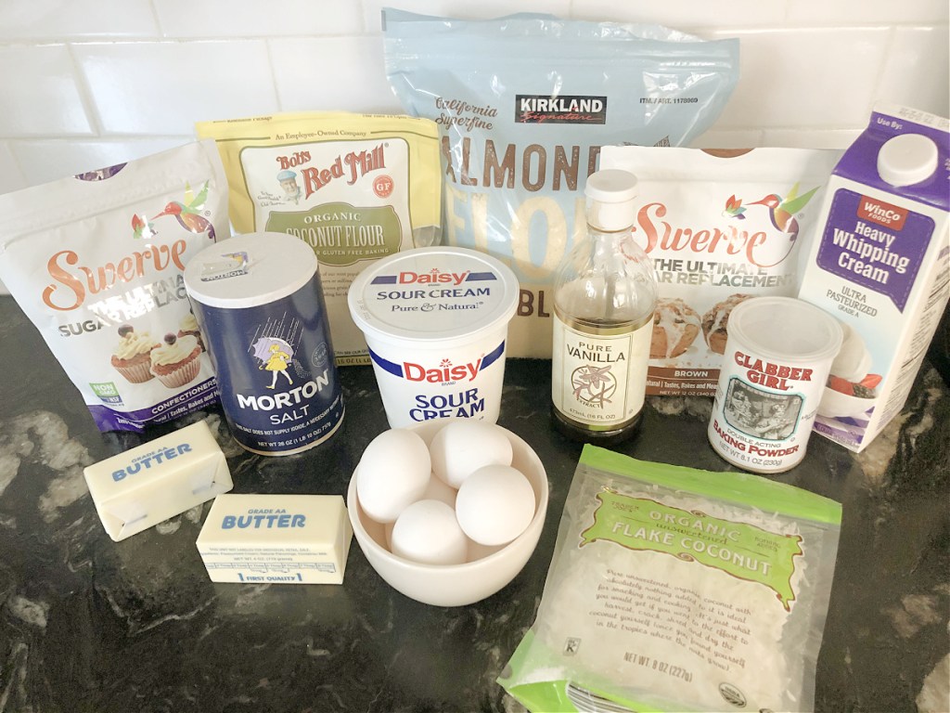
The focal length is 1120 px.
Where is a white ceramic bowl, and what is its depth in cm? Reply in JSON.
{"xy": [453, 575], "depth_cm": 61.3}
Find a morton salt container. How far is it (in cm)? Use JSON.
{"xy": [268, 340], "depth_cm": 68.9}
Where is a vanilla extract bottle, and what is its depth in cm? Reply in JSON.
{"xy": [602, 319], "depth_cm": 73.4}
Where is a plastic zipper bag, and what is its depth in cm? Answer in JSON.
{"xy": [545, 123], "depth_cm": 73.8}
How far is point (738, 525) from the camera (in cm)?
67.1
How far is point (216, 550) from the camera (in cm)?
66.2
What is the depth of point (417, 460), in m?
0.638
